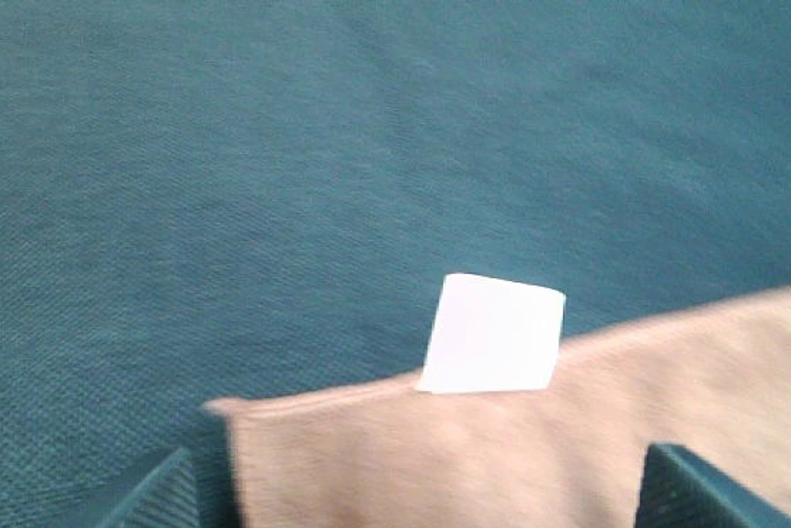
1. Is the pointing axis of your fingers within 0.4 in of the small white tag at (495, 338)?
No
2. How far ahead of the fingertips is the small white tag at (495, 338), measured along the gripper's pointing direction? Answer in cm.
9.5 cm
